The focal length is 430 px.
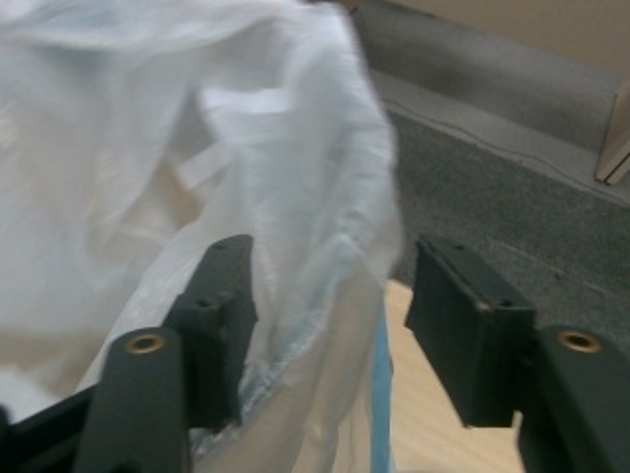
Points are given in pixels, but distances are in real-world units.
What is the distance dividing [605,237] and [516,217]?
0.841 feet

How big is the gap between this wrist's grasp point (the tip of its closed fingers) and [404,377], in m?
0.260

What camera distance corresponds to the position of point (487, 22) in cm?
127.5

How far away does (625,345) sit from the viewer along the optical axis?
1088 mm

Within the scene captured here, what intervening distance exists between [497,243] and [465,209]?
0.448 ft

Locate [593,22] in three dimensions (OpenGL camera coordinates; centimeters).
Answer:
(72.9, 56.1, -115.1)

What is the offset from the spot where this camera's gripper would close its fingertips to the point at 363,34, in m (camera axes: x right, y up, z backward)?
(0.201, 0.870, -1.725)

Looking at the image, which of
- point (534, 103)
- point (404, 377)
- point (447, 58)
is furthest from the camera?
point (447, 58)

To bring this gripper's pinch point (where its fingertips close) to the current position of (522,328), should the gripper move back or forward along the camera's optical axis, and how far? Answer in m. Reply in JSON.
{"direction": "back", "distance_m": 0.039}

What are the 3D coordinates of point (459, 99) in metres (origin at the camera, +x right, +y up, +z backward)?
(0.543, 0.515, -1.635)

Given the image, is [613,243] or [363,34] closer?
[613,243]

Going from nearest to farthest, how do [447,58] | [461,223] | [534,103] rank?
[461,223]
[534,103]
[447,58]

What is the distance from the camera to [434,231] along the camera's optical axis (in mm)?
1244

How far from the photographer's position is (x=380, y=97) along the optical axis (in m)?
1.596

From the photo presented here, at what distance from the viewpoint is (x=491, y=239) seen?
1246mm

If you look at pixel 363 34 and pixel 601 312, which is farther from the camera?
pixel 363 34

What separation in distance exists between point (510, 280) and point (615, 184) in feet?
1.941

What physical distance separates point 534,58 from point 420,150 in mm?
858

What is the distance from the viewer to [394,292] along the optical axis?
0.381 metres

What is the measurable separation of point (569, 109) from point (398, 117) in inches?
26.77

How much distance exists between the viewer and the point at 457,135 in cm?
150.9

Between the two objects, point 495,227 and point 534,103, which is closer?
point 495,227

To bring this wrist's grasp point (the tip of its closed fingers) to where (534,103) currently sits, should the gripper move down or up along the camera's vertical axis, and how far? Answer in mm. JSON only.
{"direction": "up", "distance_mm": 512}

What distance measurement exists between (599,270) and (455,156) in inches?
20.93

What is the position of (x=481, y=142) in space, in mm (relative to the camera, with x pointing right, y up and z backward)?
(570, 322, -1497)

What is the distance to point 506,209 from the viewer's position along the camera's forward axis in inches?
51.96

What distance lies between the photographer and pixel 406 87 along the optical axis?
1643 millimetres
